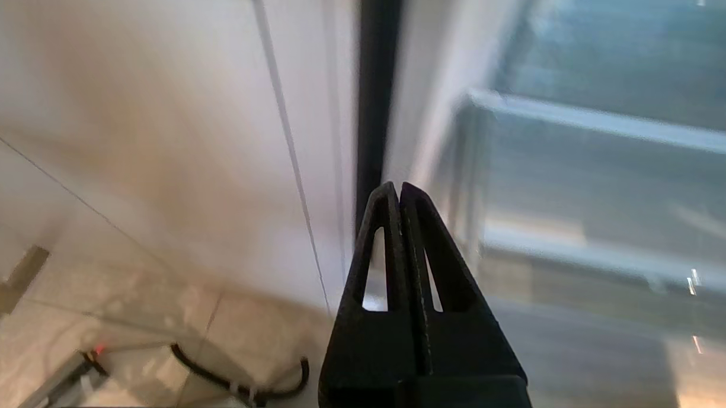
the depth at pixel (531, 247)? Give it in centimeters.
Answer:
around 46.2 centimeters
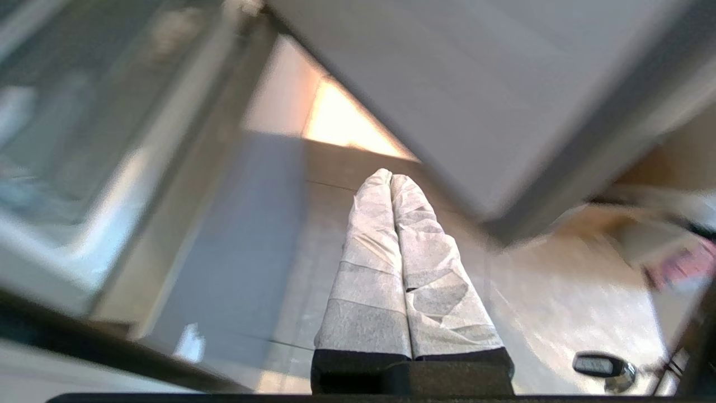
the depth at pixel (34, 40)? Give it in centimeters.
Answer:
around 33.4 centimeters
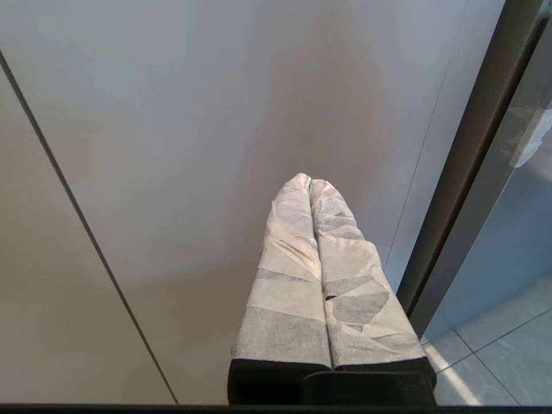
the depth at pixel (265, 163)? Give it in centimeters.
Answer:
around 43.6 centimeters
